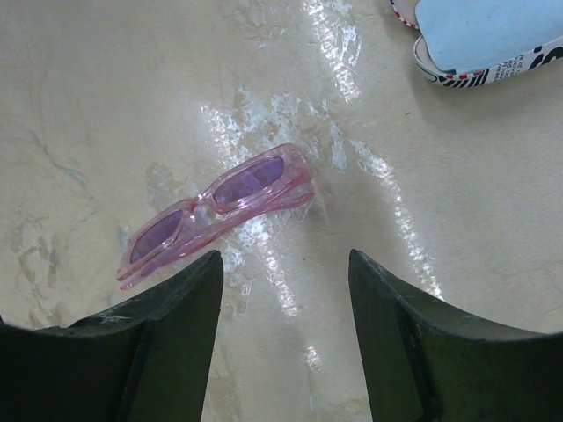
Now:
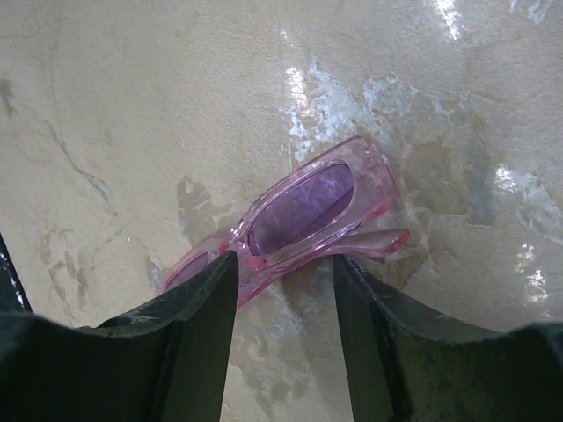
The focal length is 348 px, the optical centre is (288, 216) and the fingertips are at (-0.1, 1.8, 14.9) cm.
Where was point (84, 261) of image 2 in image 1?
[58, 242]
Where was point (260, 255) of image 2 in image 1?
[223, 205]
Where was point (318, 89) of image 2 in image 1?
[244, 101]
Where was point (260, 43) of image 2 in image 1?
[207, 74]
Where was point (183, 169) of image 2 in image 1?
[151, 157]
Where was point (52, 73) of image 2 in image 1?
[39, 94]
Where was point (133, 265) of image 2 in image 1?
[105, 236]
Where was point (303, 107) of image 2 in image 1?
[235, 112]
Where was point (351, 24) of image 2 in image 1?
[261, 64]
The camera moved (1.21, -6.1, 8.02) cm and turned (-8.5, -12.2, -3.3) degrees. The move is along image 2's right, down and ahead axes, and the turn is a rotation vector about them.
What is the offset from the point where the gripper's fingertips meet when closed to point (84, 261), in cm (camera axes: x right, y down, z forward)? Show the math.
Match in image 1: (58, 242)
Lens distortion: small
Corrected for the turn = (58, 242) rotated by (8.5, 12.2, 3.3) degrees = (153, 180)
Disparity in y = 180 - 261 = -81 px
Pixels from centre = 180 - 216 = -36 px
Depth = (focal length · move down - pixels from centre · move ahead) / disparity = (348 · (-6.1) - (-36) · 8.02) / (-81) = (-2122.8 - (-288.72)) / (-81) = -1834.08 / (-81) = 22.6 cm
Right of the camera ≈ -13.4 cm
Down from the camera ≈ 3.0 cm
From the fingertips = (right, down, depth) - fingertips = (-13.4, 3.0, 22.6) - (-0.1, 1.8, 14.9) = (-13.3, 1.2, 7.7) cm
Between the fingers? no
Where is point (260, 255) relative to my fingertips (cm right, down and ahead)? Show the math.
Match in image 1: (223, 205)
Lens distortion: small
Corrected for the turn = (223, 205) rotated by (8.5, 12.2, 3.3) degrees = (300, 152)
Disparity in y = 152 - 255 = -103 px
Pixels from centre = 152 - 216 = -64 px
Depth = (focal length · move down - pixels from centre · move ahead) / disparity = (348 · (-6.1) - (-64) · 8.02) / (-103) = (-2122.8 - (-513.28)) / (-103) = -1609.52 / (-103) = 15.6 cm
Right of the camera = (x - centre x) · depth / focal length = (260 - 288) · 15.6 / 348 = -1.3 cm
Down from the camera = (y - centre y) · depth / focal length = (255 - 216) · 15.6 / 348 = 1.7 cm
From the fingertips = (right, down, depth) - fingertips = (-1.3, 1.7, 15.6) - (-0.1, 1.8, 14.9) = (-1.2, -0.1, 0.7) cm
Between the fingers? yes
